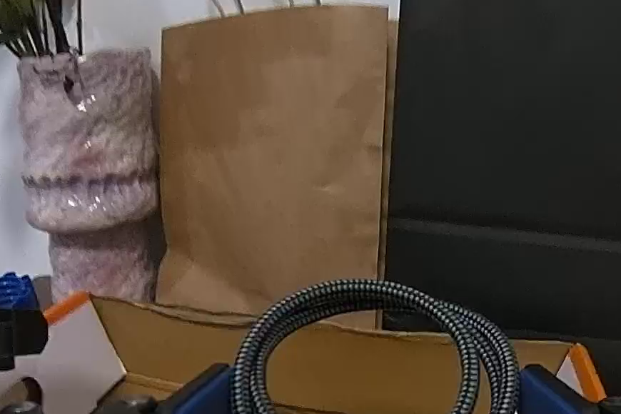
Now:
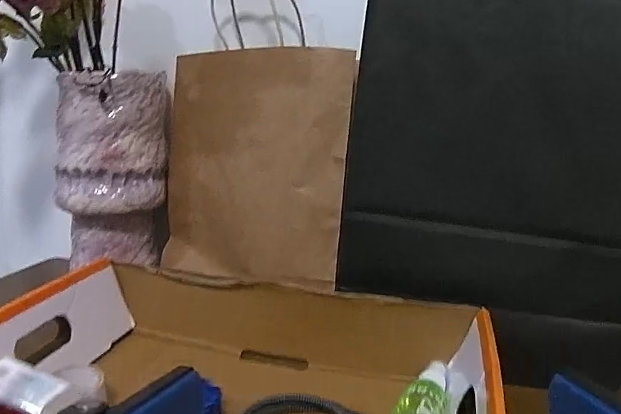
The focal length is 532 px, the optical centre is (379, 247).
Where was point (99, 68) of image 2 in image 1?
[64, 50]
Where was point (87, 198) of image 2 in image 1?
[60, 212]
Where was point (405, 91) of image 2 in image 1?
[462, 55]
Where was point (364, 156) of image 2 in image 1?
[411, 145]
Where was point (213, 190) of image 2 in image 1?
[215, 192]
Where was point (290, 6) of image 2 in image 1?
out of view
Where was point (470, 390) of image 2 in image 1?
out of view
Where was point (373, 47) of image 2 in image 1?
out of view
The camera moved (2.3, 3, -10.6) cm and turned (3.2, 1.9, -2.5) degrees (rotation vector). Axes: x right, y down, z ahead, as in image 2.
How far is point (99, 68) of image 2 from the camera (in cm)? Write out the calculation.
In image 1: (64, 50)
Lens distortion: too large to triangulate
Depth: about 45.4 cm
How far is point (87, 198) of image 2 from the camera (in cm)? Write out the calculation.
In image 1: (60, 212)
Lens distortion: too large to triangulate
Depth: about 47.4 cm
